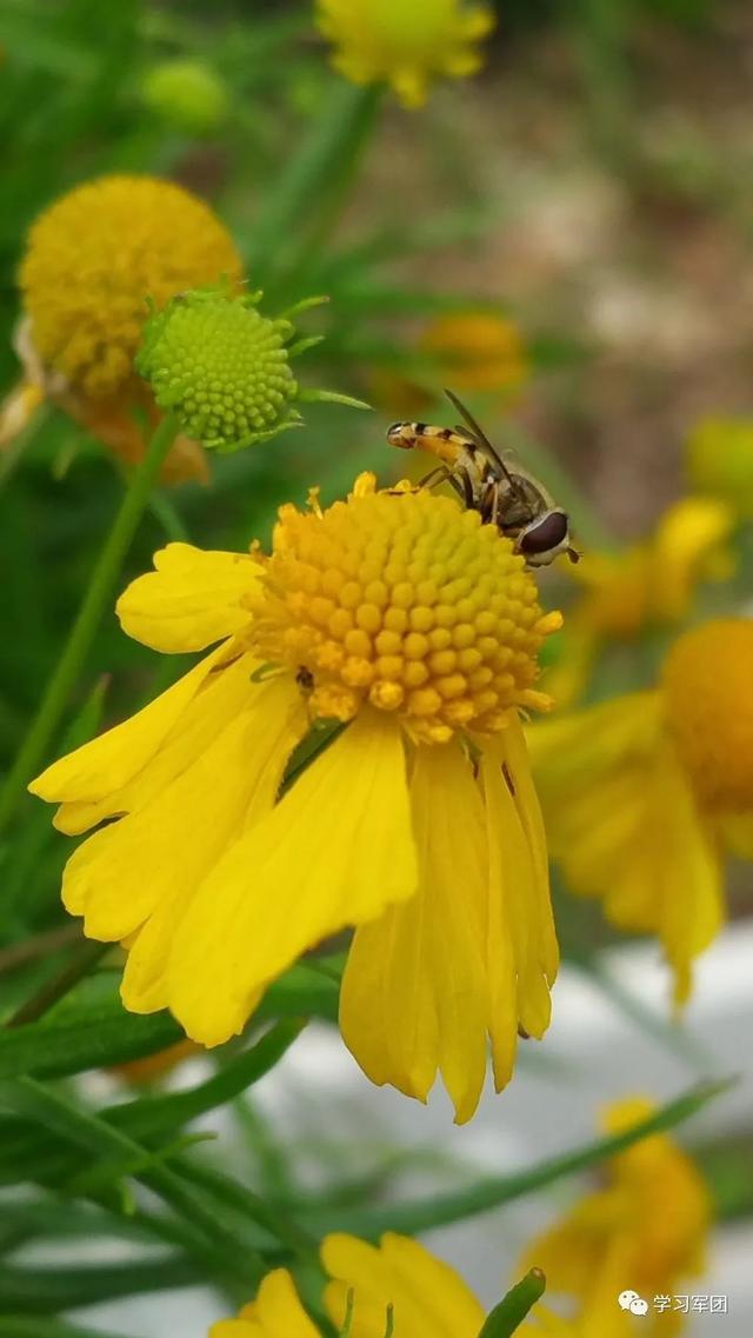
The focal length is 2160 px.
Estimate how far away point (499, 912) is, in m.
0.086
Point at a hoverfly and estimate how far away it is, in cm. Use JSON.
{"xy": [491, 485], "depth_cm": 10.1}
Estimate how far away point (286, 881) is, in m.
0.082
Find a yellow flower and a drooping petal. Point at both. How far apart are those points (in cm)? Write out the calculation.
Yellow flower: at (358, 809), depth ~ 8.4 cm
Drooping petal: at (428, 950), depth ~ 8.5 cm
Offset across the image ~ 0.6 cm
Depth offset = 8.5 - 8.4 = 0.1 cm
Distance = sqrt(offset across the image**2 + depth offset**2) = sqrt(0.6**2 + 0.1**2) = 0.6 cm
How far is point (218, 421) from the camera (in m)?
0.088
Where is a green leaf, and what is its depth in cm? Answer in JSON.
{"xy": [525, 1179], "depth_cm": 10.6}
